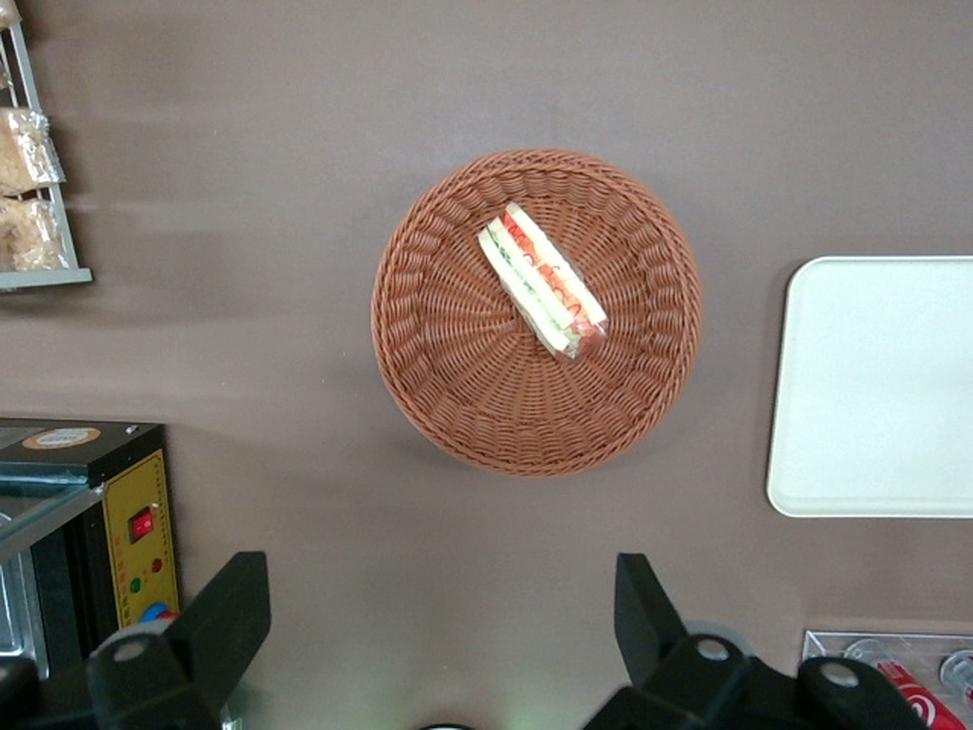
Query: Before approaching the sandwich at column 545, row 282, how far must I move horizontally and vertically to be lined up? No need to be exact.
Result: Right: 6 cm, up: 7 cm.
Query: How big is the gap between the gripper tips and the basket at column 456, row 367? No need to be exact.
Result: About 42 cm.
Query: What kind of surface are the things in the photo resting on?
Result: They are resting on a plain, smooth grey-brown surface.
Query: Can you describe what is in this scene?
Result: A wrapped sandwich sits in a round woven basket in the middle, with a flat rectangular tray to the right. On the left are a rack of packaged food and a black machine with a control panel, and at the lower right a clear container holds drinks. Black gripper parts reach in from the bottom edge.
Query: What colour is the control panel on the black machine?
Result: The control panel is yellow.
